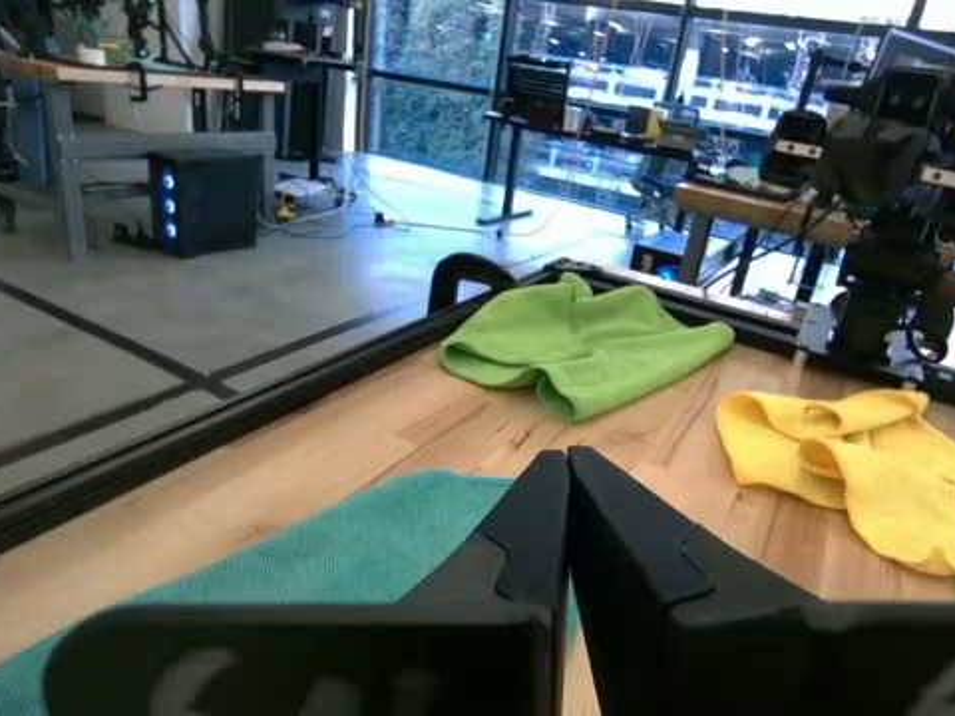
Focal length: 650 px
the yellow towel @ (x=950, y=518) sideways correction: Right: 0.294 m
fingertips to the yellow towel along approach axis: 0.279 m
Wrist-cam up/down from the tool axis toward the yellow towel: Down
